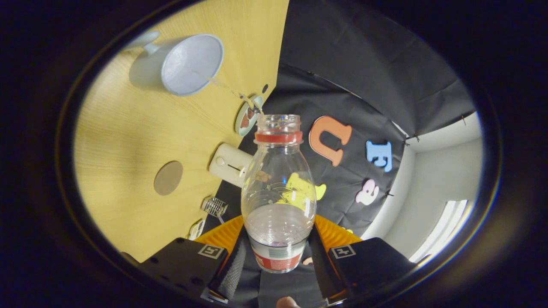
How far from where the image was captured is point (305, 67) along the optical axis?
0.741 meters

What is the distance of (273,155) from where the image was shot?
93 mm

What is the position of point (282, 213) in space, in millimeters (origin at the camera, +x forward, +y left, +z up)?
(92, -3, -44)

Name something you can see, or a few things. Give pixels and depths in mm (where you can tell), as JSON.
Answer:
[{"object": "tabletop", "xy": [128, 128]}, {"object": "bottle", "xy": [278, 193], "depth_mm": 91}, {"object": "cup", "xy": [193, 64]}, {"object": "round brown coaster", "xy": [168, 178], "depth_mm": 304}]

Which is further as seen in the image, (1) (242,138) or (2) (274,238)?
(1) (242,138)

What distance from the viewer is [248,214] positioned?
0.099 meters

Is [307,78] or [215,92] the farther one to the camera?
[307,78]

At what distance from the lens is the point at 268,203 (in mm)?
93

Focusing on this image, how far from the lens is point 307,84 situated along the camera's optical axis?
815 millimetres

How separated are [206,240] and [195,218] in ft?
2.345

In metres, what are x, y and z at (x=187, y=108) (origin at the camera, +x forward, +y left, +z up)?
(0.271, 0.223, 0.144)

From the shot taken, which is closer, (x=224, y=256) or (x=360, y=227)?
(x=224, y=256)

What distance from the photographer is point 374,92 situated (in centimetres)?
70.2

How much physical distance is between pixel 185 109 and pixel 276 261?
1.234 ft

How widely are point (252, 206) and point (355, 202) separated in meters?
1.100

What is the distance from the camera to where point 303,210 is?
0.311ft

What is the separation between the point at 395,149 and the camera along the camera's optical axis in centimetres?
99.9

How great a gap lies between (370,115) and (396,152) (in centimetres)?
54.5
